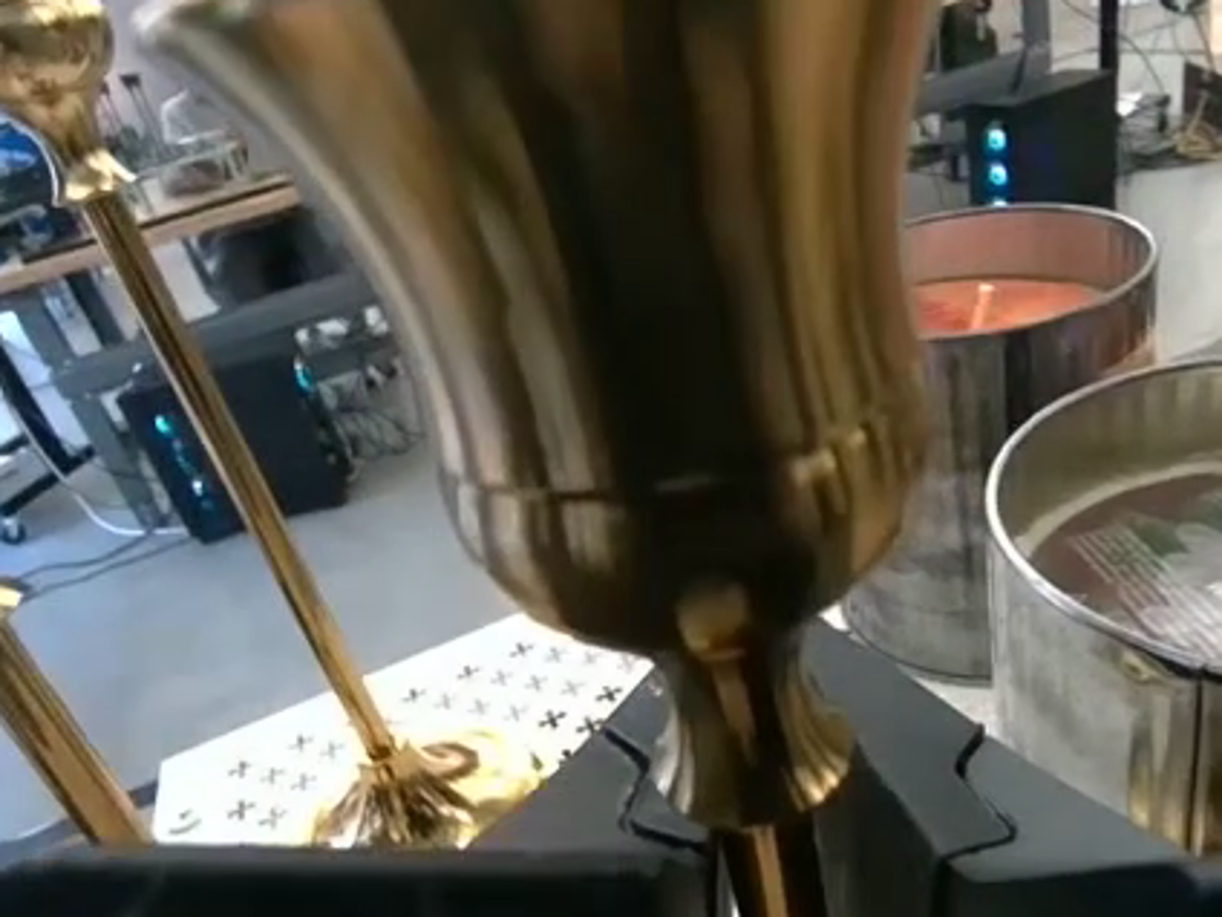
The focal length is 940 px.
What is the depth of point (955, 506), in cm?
19.1
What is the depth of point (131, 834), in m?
0.114
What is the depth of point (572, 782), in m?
0.067
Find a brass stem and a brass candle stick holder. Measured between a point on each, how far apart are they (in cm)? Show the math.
Brass stem: pixel (108, 214), depth ≈ 13.9 cm
Brass candle stick holder: pixel (12, 38), depth ≈ 12.5 cm
Difference in the image plane ≈ 2.0 cm
Depth difference = 13.9 - 12.5 = 1.4 cm
Total distance = sqrt(difference in the image plane^2 + depth difference^2) = sqrt(2.0^2 + 1.4^2) = 2.4 cm
